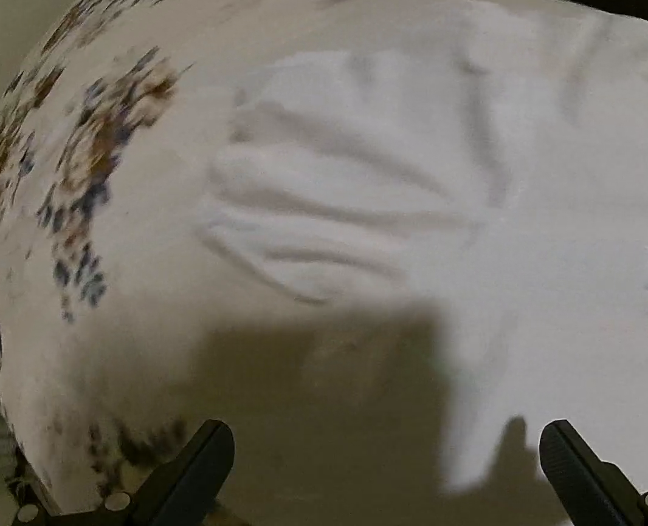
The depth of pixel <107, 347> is 0.246 metres.
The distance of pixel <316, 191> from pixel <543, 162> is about 0.123 metres.
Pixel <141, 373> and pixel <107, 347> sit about 0.049 metres from each other.
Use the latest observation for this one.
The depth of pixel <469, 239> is 0.171 metres.
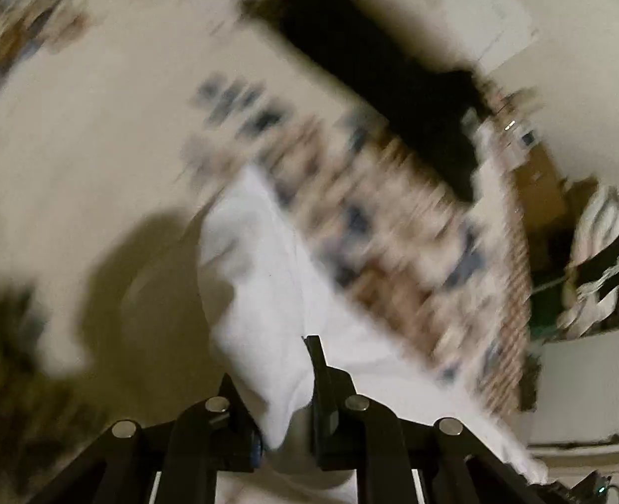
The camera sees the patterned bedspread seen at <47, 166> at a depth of 0.139 metres.
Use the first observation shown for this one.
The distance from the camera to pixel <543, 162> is 0.163 metres.
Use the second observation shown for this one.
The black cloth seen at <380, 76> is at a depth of 0.305 metres.
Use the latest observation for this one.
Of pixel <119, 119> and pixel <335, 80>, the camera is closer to pixel <119, 119>.
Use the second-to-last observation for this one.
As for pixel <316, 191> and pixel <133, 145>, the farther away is pixel <133, 145>.
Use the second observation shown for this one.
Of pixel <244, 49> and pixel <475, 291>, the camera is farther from pixel <475, 291>.
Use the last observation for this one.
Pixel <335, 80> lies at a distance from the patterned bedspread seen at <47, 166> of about 0.310 metres.
